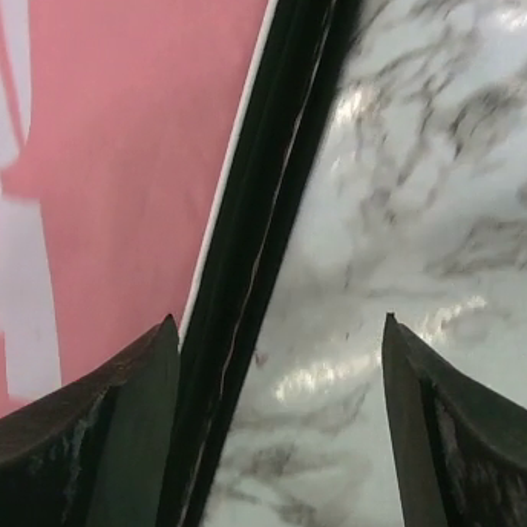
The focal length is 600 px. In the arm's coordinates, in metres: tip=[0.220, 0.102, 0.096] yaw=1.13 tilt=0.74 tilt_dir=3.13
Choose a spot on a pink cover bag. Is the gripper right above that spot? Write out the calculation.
Pink cover bag: pixel (80, 32)
Spot straight below the gripper: (367, 269)
Error right in the picture ≈ -0.092 m
Error up in the picture ≈ 0.085 m
Picture right, in the arm's axes = (cos(yaw), sin(yaw)) = (cos(1.13), sin(1.13)) = (0.427, 0.904)
Picture up, in the arm's axes = (-sin(yaw), cos(yaw)) = (-0.904, 0.427)
Move = error right × picture right + error up × picture up = -0.092 × (0.427, 0.904) + 0.085 × (-0.904, 0.427) = (-0.116, -0.047) m
Target = tip + move = (0.220, 0.102) + (-0.116, -0.047) = (0.104, 0.055) m
Distance to move = √((-0.116)² + (-0.047)²) = 0.125 m
Lined up (within 0.02 m)? 0.125 ≥ 0.02, so no
